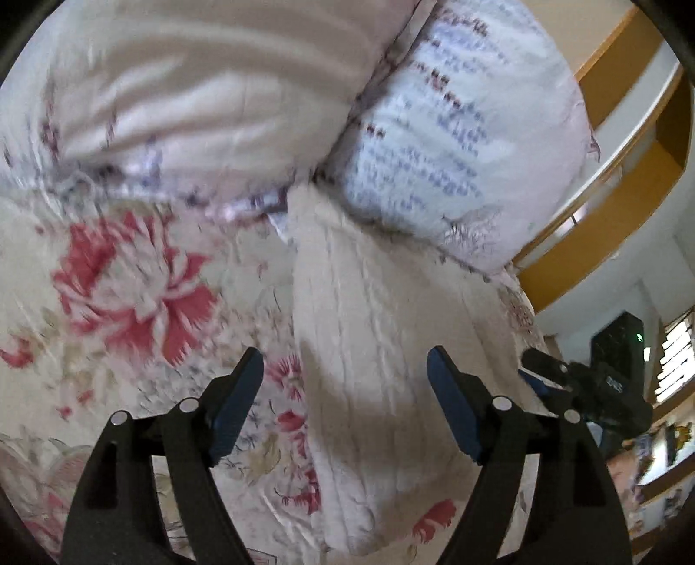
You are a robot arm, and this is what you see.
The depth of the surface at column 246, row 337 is one hundred fifty-three millimetres.
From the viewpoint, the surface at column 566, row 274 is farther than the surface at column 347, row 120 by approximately nine hundred eighty-three millimetres.
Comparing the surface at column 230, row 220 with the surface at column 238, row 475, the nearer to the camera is the surface at column 238, row 475.
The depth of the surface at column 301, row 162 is one hundred ninety-six millimetres.
